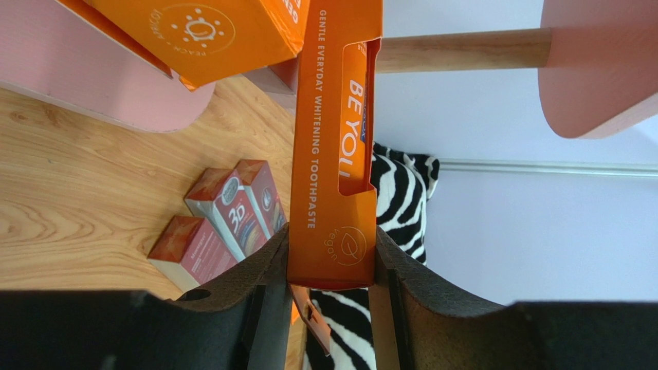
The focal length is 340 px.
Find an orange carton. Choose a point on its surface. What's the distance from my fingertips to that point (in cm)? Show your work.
Where the fingertips would meet: at (332, 230), depth ≈ 14.9 cm
Orange carton: at (334, 198), depth ≈ 11.7 cm
Ahead = object depth - fingertip depth = 11.7 - 14.9 = -3.2 cm
Right of the fingertips ≈ 0.1 cm
Down from the fingertips ≈ -1.5 cm
Total distance = √(ahead² + right² + down²) = √((-3.2)² + 0.1² + (-1.5)²) = 3.5 cm
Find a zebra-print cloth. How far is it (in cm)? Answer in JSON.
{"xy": [405, 172], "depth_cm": 92.5}
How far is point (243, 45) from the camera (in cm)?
7.6
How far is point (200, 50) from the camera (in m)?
0.075
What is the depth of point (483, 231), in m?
0.952
